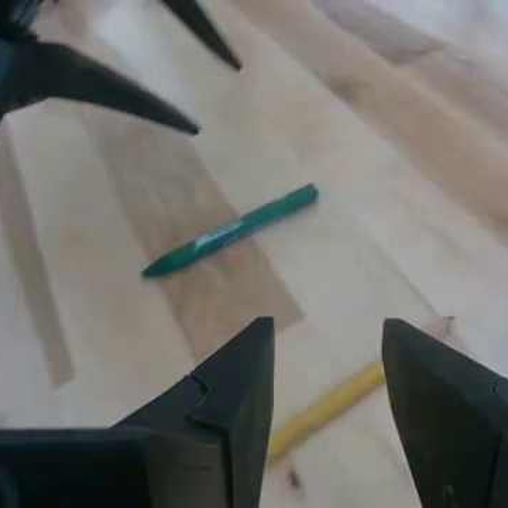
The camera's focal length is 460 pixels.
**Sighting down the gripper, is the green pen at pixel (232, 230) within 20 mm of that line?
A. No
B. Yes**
A.

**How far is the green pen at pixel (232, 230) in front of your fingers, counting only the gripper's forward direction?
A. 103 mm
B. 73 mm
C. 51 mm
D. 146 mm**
A.

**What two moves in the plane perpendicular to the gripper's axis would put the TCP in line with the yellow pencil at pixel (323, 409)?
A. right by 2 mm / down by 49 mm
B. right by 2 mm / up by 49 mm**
A.

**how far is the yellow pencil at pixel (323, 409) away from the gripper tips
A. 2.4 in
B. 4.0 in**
A.

